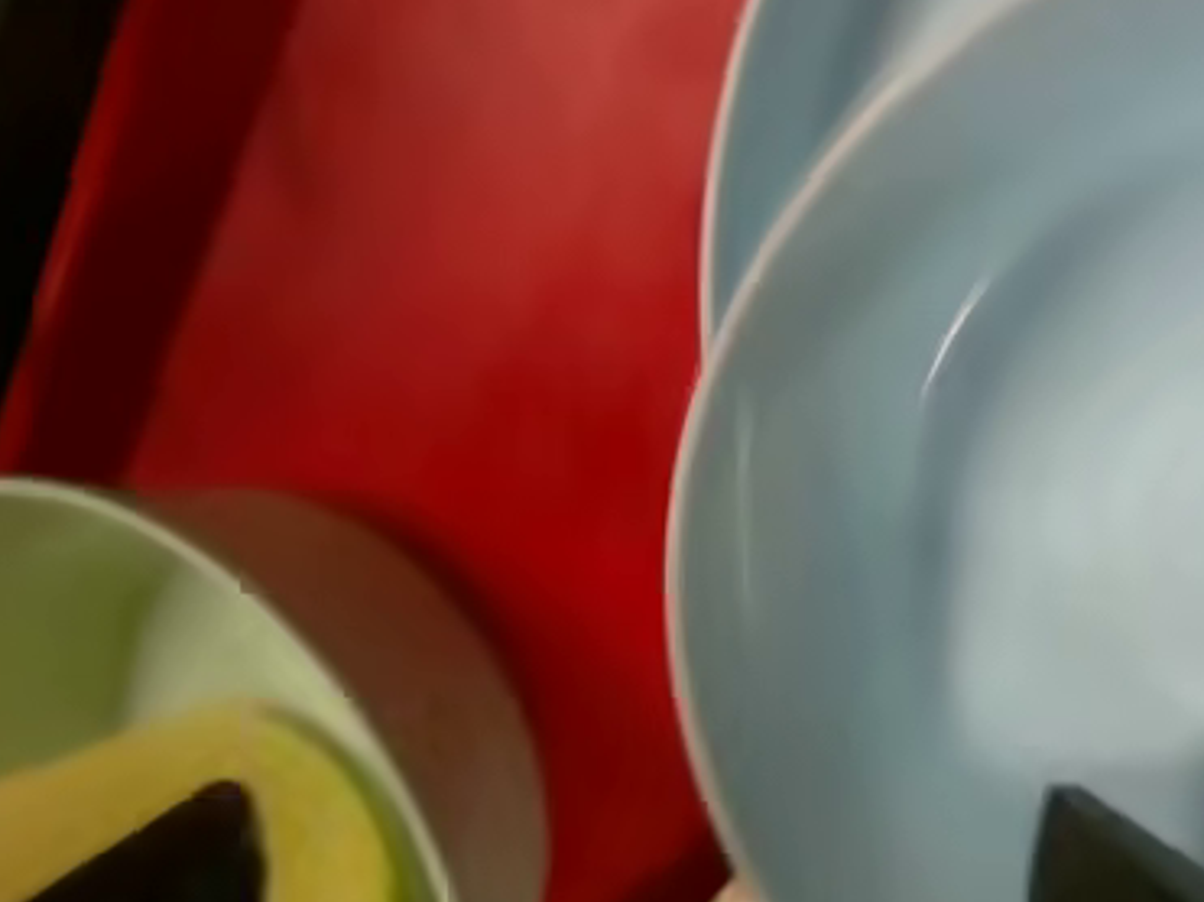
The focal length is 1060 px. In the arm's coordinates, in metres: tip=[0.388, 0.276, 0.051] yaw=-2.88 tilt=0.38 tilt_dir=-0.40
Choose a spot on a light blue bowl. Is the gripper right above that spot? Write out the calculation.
Light blue bowl: at (1186, 514)
Going straight down, the gripper lands at: (763, 630)
Error right in the picture: about 0.050 m
Error up in the picture: about 0.022 m
Picture right, in the arm's axes = (cos(yaw), sin(yaw)) = (cos(-2.88), sin(-2.88)) = (-0.966, -0.259)
Picture up, in the arm's axes = (-sin(yaw), cos(yaw)) = (0.259, -0.966)
Move = error right * picture right + error up * picture up = 0.050 * (-0.966, -0.259) + 0.022 * (0.259, -0.966) = (-0.043, -0.034) m
Target = tip + move = (0.388, 0.276) + (-0.043, -0.034) = (0.345, 0.242) m
Length of the move = sqrt((-0.043)^2 + (-0.034)^2) = 0.055 m
Lined up (within 0.02 m)? 0.055 >= 0.02, so no
